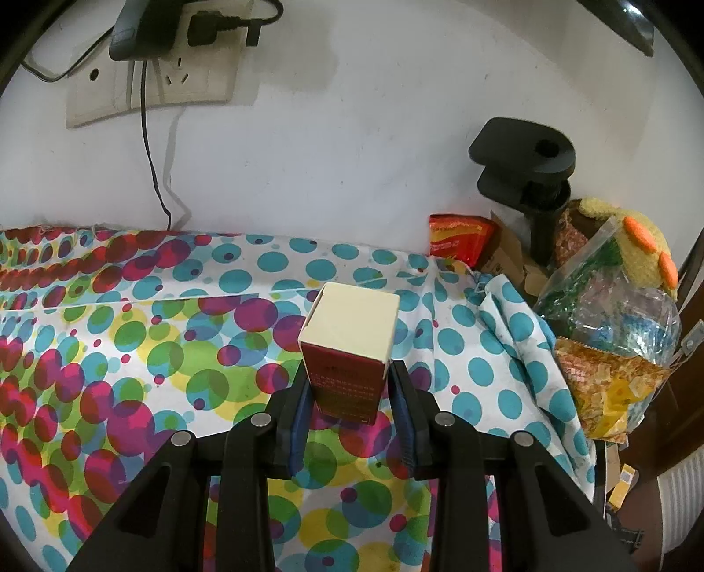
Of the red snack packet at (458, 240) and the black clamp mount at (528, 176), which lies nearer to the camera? The black clamp mount
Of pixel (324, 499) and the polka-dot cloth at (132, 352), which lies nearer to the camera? Pixel (324, 499)
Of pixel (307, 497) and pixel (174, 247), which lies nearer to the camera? Pixel (307, 497)
